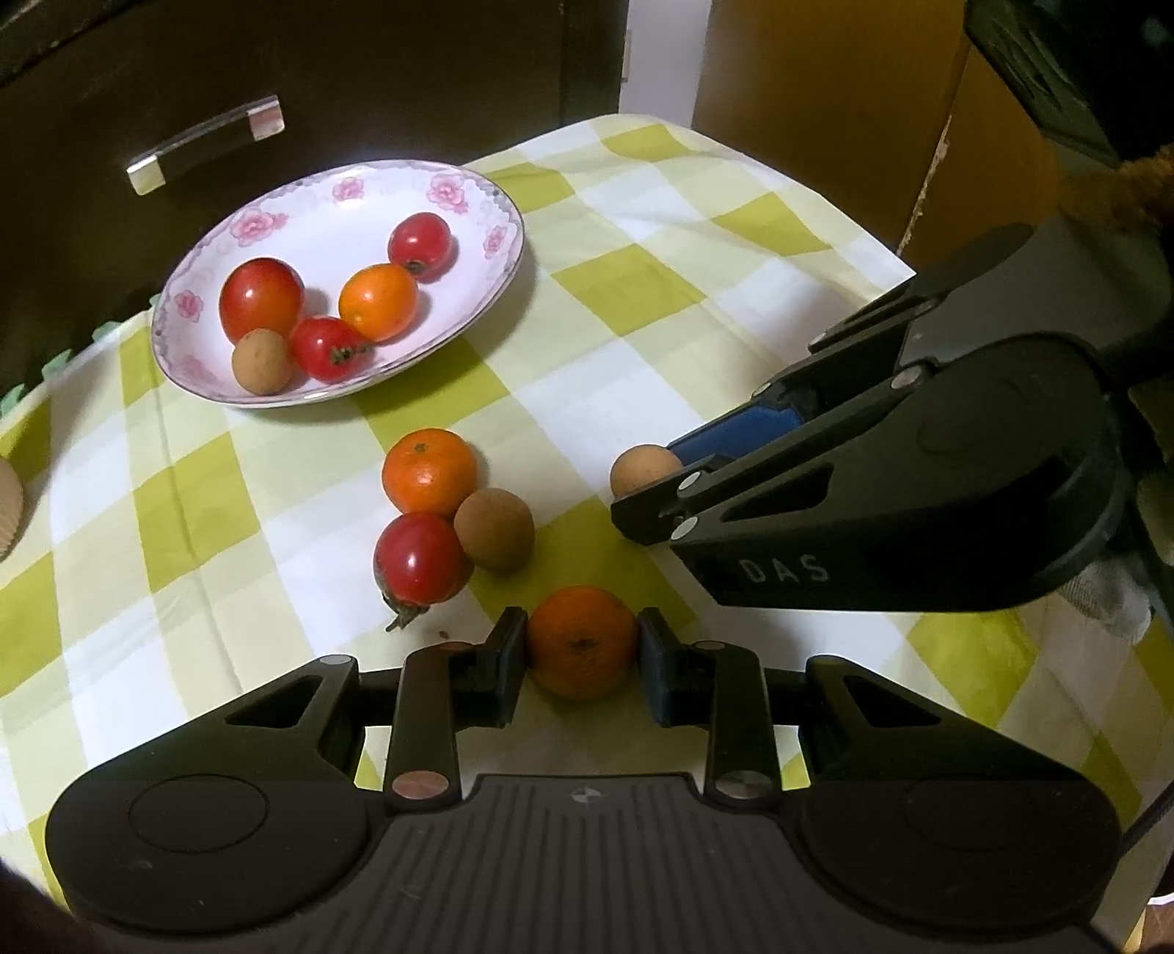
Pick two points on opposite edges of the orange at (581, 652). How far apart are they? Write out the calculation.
True size ~ 3.2 cm
Edge pixels: (581, 585), (581, 700)
Apparent size = 700 - 585 = 115 px
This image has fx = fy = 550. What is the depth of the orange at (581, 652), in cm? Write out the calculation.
Distance = focal length * true size / apparent size = 550 * 3.2 / 115 = 15.3 cm
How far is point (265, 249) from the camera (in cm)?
24.7
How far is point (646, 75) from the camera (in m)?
0.704
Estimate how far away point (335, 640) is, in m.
0.164
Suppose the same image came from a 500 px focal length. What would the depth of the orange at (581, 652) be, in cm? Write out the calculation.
Distance = focal length * true size / apparent size = 500 * 3.2 / 115 = 13.9 cm
